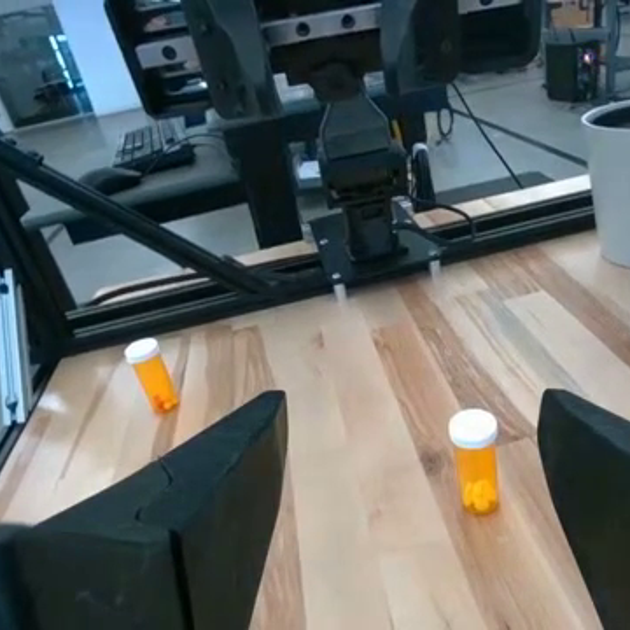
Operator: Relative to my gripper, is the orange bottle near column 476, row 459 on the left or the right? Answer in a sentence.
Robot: Relative to my fingers, the orange bottle near column 476, row 459 is on my right.
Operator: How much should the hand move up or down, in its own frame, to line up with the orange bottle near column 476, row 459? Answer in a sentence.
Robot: In the tool frame, the up-or-down offset from the tool line to the orange bottle near column 476, row 459 is 12.8 cm down.
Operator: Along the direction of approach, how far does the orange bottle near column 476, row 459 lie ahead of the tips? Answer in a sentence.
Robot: Projected onto the approach axis, the distance from the fingertips to the orange bottle near column 476, row 459 comes to 17.0 cm.
